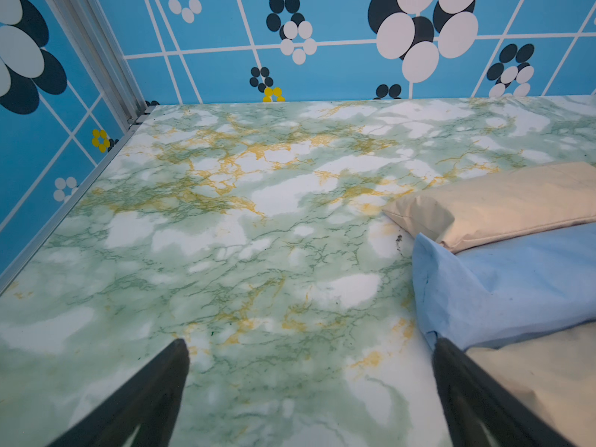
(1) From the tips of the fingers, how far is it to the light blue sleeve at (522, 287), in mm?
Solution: 130 mm.
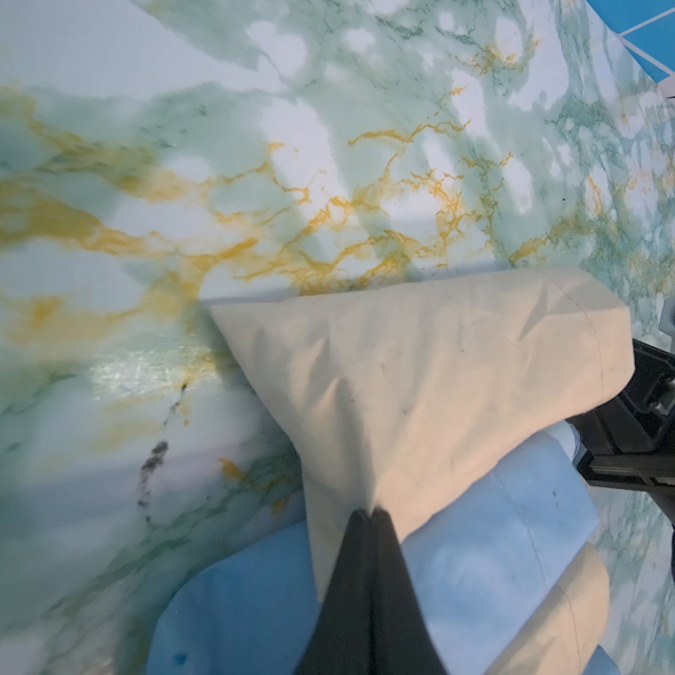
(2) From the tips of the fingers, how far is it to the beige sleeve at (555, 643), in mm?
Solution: 119 mm.
